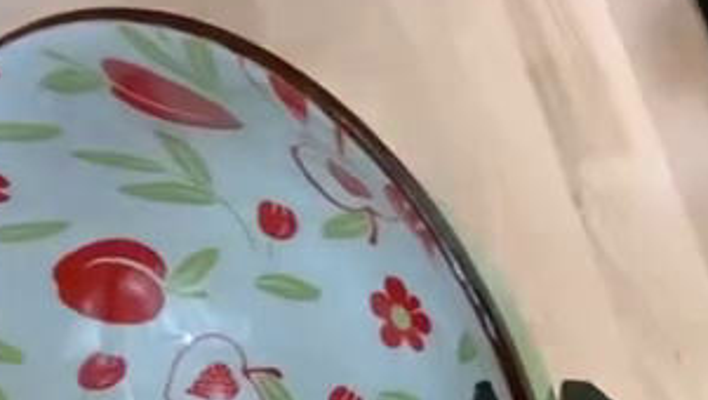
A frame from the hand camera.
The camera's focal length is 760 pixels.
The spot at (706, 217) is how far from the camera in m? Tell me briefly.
Depth: 0.296 m.
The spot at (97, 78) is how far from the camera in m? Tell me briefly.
Depth: 0.140 m.
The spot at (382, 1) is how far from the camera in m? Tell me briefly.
Depth: 0.297 m.
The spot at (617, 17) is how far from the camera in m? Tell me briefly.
Depth: 0.319 m.
